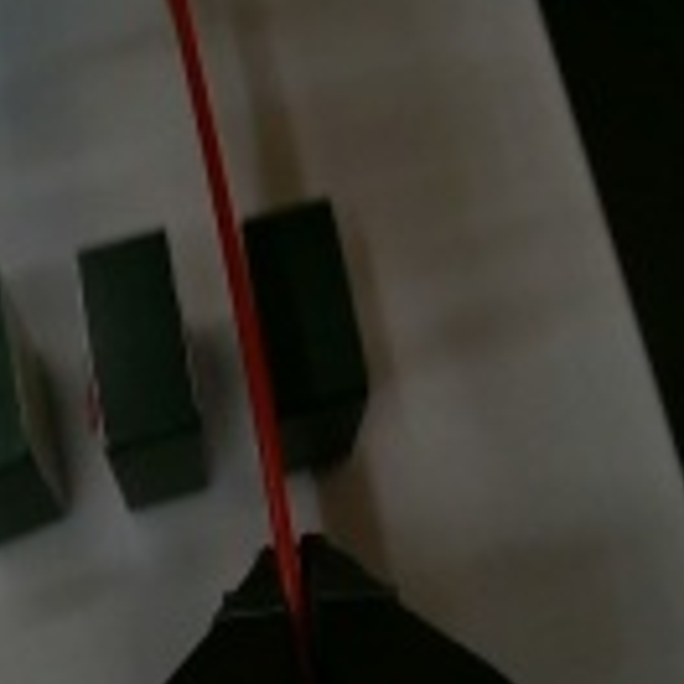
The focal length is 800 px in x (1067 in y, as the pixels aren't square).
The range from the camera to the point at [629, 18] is 24.9 centimeters.
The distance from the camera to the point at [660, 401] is 21.1 centimeters.
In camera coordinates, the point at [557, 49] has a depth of 24.2 centimeters.
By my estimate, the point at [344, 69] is 23.3 centimeters from the camera.
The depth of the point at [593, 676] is 18.7 centimeters.
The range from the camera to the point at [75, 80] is 22.4 centimeters.
